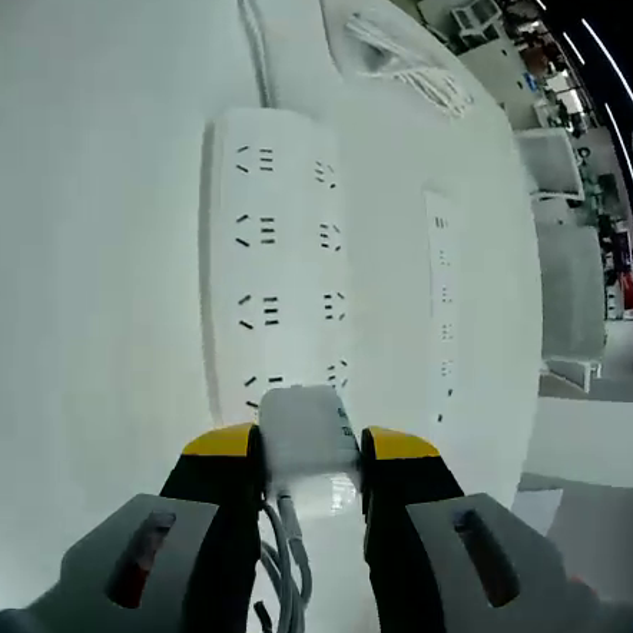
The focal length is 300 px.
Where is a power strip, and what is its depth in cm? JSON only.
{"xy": [277, 248], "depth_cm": 17.5}
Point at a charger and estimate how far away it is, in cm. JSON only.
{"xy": [311, 436], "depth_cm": 9.1}
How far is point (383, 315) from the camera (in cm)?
26.5
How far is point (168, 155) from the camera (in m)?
0.162
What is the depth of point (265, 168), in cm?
17.4
